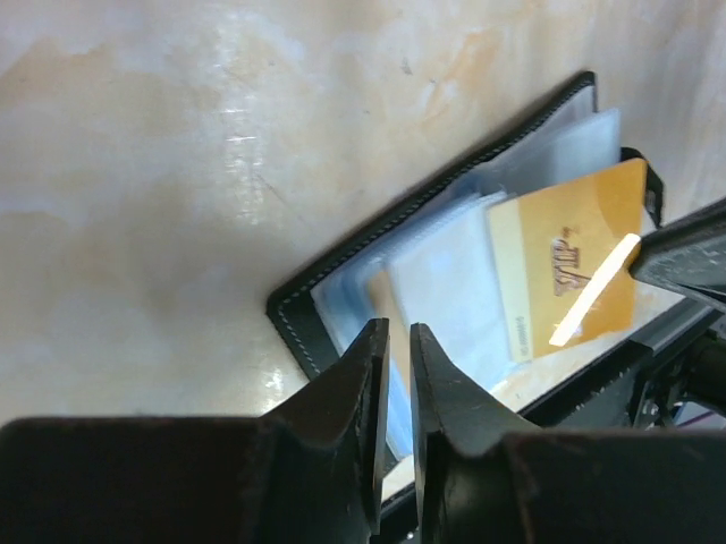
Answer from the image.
Prompt: What's the range from the camera to pixel (716, 81) (centimeters)?
Response: 26.6 centimeters

Prompt: Pixel (513, 262) is further than pixel (323, 39) by how much (centimeters)?
Response: 5.0 centimeters

Prompt: Out of pixel (478, 404) and pixel (212, 115), which one is the farther away?
Response: pixel (212, 115)

